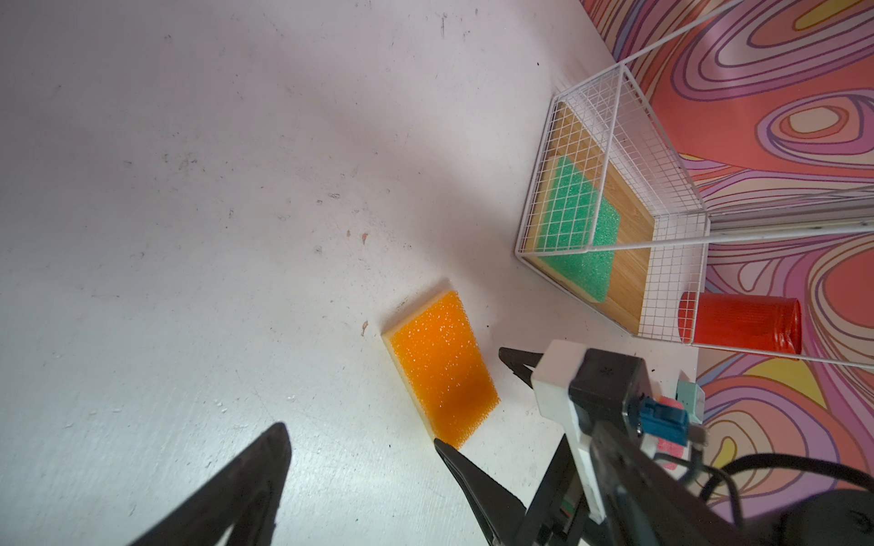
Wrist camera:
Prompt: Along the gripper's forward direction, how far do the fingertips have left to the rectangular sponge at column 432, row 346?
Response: 5.4 in

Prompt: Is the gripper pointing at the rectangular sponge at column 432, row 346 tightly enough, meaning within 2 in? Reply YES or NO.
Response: NO

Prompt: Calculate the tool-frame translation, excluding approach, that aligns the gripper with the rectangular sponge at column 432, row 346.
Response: left: 0.2 in and down: 3.2 in

